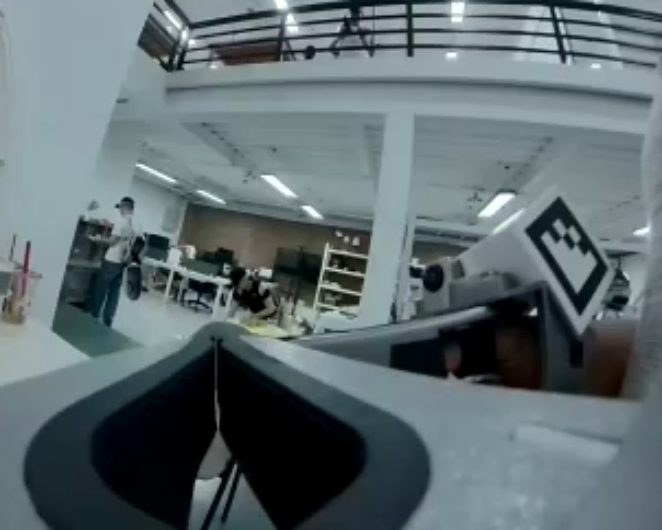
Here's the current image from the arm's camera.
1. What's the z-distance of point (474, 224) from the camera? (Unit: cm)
Approx. 499.7cm.
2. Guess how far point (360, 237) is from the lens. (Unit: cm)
Approx. 537.5cm.
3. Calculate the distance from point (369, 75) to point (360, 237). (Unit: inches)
Approx. 118.9in.
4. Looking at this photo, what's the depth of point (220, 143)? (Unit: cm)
Approx. 399.1cm.
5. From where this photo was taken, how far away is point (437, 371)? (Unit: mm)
Approx. 152mm.
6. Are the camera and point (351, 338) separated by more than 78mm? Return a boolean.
True
